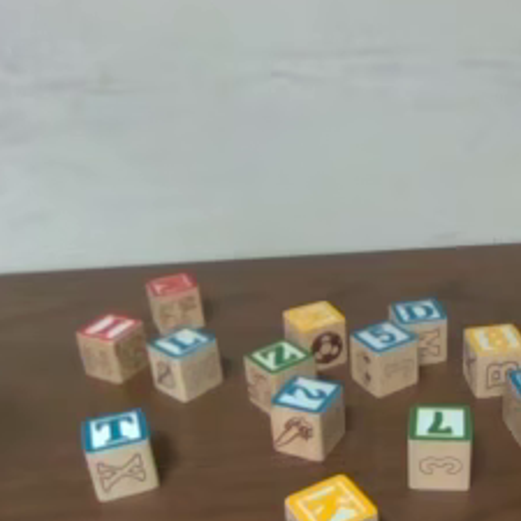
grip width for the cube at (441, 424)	3.0 cm
